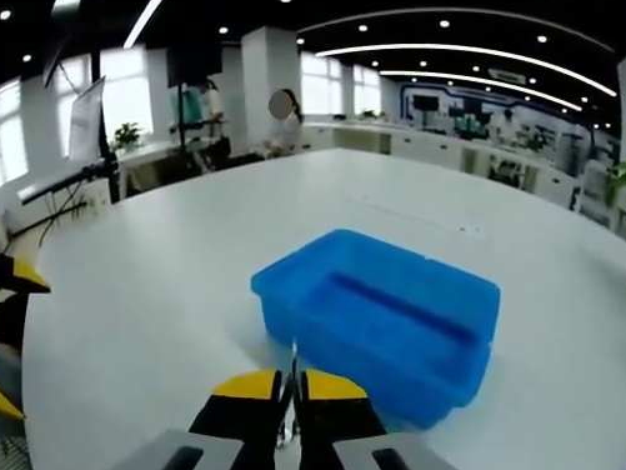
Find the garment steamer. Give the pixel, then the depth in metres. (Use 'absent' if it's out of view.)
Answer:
absent
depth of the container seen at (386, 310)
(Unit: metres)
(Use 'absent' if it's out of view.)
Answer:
0.226 m
